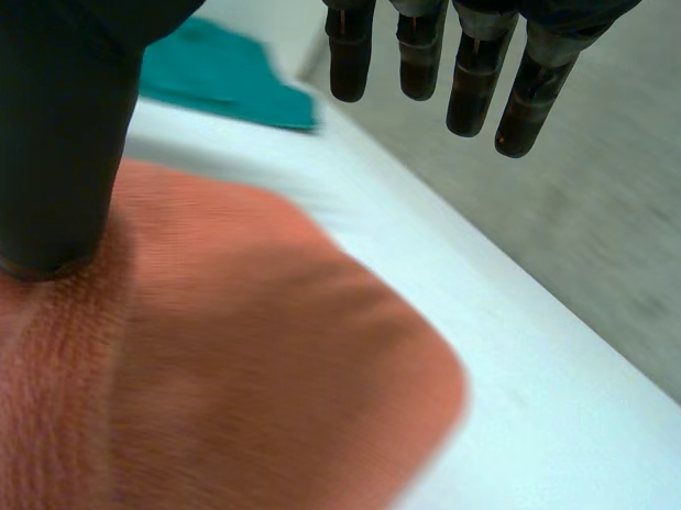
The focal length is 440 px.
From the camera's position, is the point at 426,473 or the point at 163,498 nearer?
the point at 163,498

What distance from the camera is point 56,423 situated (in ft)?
0.478

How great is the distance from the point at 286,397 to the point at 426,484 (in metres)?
0.082

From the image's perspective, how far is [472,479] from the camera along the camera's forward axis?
0.235m

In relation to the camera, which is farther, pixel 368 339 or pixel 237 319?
pixel 368 339

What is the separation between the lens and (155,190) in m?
0.291

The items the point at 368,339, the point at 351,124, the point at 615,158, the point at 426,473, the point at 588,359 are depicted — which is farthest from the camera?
the point at 351,124

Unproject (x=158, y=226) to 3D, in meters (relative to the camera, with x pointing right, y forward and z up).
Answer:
(-0.111, 0.261, 0.017)

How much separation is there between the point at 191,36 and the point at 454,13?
17.13 inches

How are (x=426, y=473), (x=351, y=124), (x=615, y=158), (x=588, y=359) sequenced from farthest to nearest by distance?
(x=351, y=124)
(x=615, y=158)
(x=588, y=359)
(x=426, y=473)

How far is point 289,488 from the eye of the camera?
0.175 m

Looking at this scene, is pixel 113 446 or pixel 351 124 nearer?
pixel 113 446

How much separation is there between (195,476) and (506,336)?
32.6cm

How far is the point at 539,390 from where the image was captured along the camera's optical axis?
359mm

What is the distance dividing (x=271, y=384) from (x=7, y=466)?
4.14 inches

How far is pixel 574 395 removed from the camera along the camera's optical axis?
39.0cm

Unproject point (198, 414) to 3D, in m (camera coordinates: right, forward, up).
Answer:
(-0.059, 0.177, -0.066)

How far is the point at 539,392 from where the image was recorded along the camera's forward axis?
0.356 meters

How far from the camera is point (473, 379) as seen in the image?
317mm

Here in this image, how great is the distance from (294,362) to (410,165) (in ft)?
2.039

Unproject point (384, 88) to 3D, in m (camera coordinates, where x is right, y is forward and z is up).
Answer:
(0.084, 0.827, 0.318)

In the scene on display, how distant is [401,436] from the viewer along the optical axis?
231 mm
